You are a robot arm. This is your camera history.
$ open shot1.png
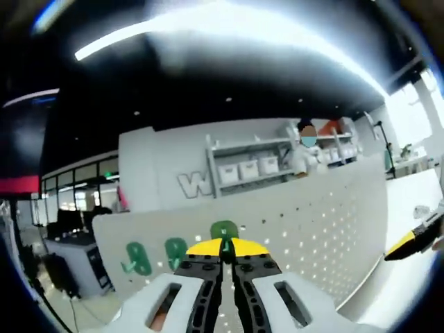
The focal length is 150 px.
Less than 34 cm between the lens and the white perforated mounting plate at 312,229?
yes
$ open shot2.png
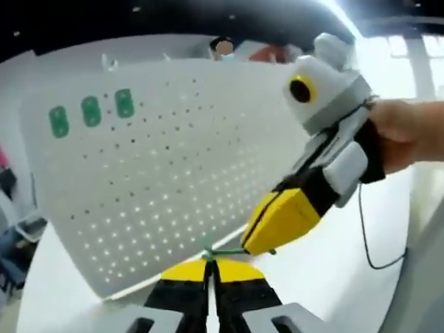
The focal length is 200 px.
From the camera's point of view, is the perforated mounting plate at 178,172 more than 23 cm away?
yes
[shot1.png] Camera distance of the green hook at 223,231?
12 cm
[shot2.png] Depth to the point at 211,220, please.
38 cm
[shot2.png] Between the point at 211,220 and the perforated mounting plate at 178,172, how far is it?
13 cm
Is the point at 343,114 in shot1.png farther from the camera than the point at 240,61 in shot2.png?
yes
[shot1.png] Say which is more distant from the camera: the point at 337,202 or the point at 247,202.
the point at 337,202
